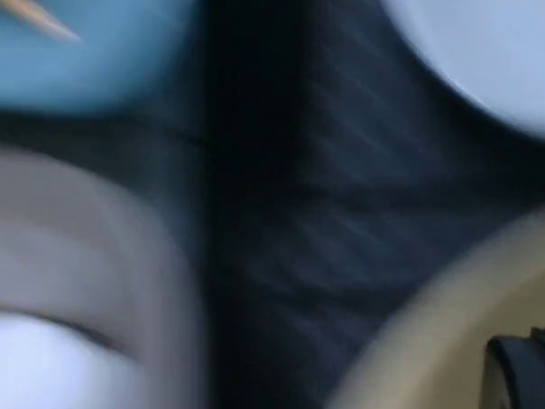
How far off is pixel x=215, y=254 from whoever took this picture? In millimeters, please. 250 millimeters
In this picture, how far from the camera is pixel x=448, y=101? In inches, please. 9.7 inches
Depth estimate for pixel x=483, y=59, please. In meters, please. 0.224 meters
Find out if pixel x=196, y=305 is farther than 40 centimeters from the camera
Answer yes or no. No
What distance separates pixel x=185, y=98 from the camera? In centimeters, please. 26.2 centimeters
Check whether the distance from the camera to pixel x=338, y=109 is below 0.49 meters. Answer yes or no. Yes
